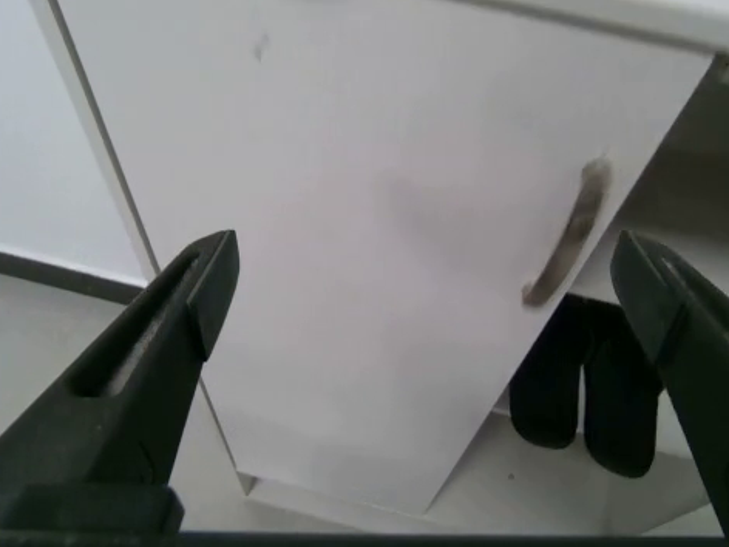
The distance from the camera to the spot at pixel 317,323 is 0.386 meters.
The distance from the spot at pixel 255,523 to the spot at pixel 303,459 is 0.164 meters.
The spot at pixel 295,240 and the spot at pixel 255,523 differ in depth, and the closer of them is the spot at pixel 295,240.
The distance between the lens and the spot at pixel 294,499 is 0.714 meters.
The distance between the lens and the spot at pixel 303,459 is 0.610 meters.
